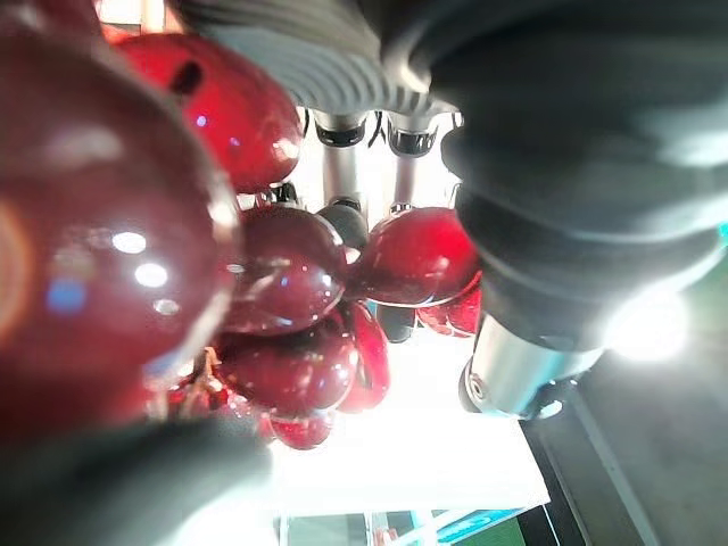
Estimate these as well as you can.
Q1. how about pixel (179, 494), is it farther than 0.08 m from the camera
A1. no

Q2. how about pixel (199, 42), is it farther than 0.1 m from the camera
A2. no

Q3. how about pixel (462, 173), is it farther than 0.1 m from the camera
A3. no

